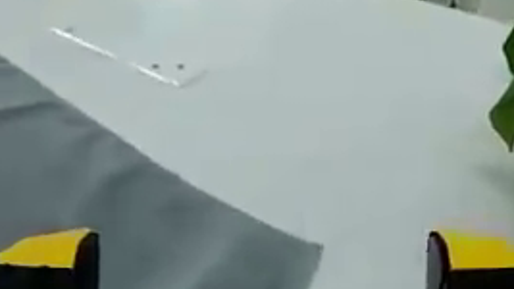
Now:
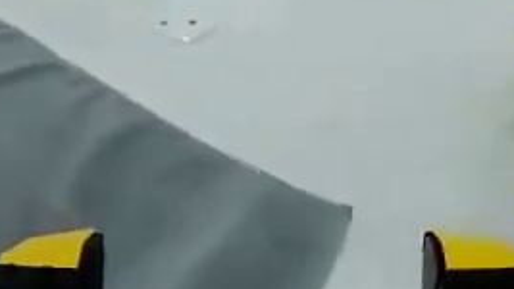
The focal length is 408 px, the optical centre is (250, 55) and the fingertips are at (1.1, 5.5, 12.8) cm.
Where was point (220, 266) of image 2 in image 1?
out of view
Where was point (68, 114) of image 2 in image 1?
[67, 153]
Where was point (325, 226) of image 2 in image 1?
[298, 262]
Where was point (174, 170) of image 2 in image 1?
[166, 210]
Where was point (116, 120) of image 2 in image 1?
[115, 162]
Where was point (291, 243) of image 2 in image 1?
[268, 276]
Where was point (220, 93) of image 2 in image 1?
[207, 138]
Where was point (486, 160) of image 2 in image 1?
[446, 205]
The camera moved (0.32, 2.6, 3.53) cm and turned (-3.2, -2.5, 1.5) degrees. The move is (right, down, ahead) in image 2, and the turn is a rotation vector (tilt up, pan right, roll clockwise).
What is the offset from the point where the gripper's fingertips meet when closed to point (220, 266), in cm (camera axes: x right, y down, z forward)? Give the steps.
Match in image 1: out of view, so can't triangulate
Estimated depth ≈ 20.7 cm
Right of the camera ≈ -1.7 cm
Down from the camera ≈ 11.9 cm
From the fingertips = (right, down, depth) − fingertips = (-1.7, 11.9, 20.7) − (1.1, 5.5, 12.8) = (-2.8, 6.4, 7.9) cm
Would closing now pinch that exact spot? no
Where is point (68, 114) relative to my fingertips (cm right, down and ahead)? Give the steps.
Match in image 1: (67, 153)
Lens distortion: too large to triangulate
Estimated depth ≈ 32.5 cm
Right of the camera ≈ -15.7 cm
Down from the camera ≈ 5.1 cm
From the fingertips = (right, down, depth) − fingertips = (-15.7, 5.1, 32.5) − (1.1, 5.5, 12.8) = (-16.8, -0.4, 19.7) cm
Would closing now pinch that exact spot? no
